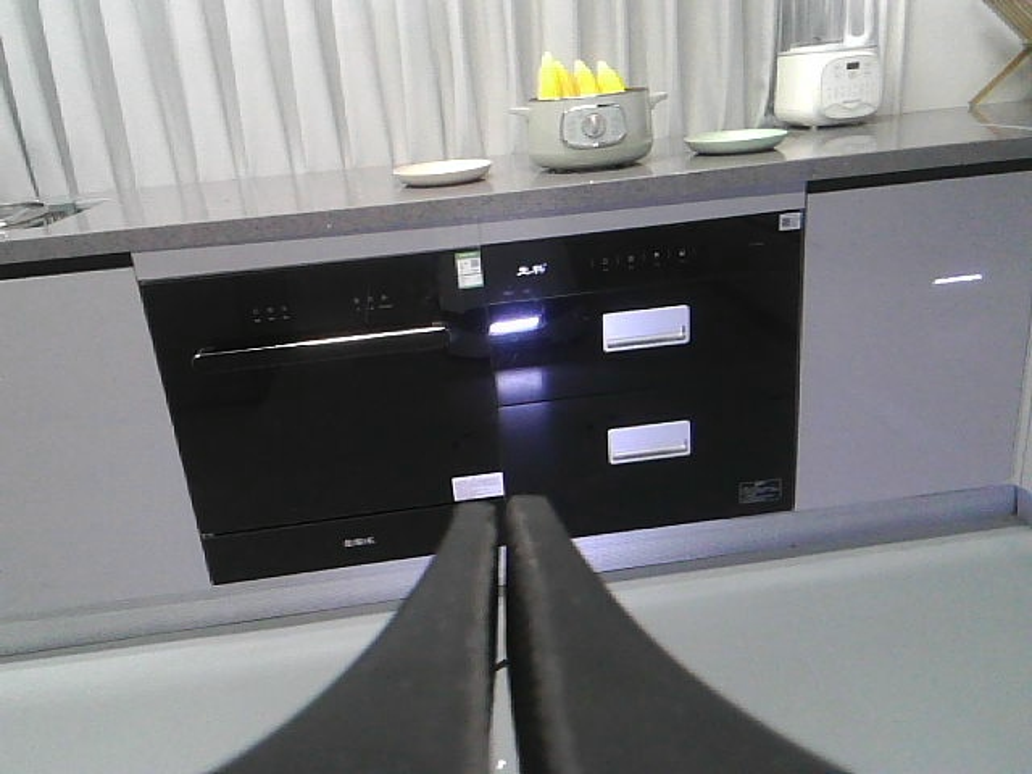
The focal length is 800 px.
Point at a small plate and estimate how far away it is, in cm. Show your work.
Pixel: (457, 170)
Opposite edges: (396, 176), (487, 169)
Apparent size = √((487 − 396)² + (176 − 169)²) = 91 px
Physical size ≈ 17.2 cm
Distance from the camera = focal length × physical size ÷ apparent size = 800 × 17.2 ÷ 91 = 151.2 cm
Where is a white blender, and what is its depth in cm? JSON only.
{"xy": [829, 63], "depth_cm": 175.4}
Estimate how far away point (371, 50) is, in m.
1.867
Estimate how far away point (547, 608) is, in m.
0.086
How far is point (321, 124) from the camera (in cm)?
190.8
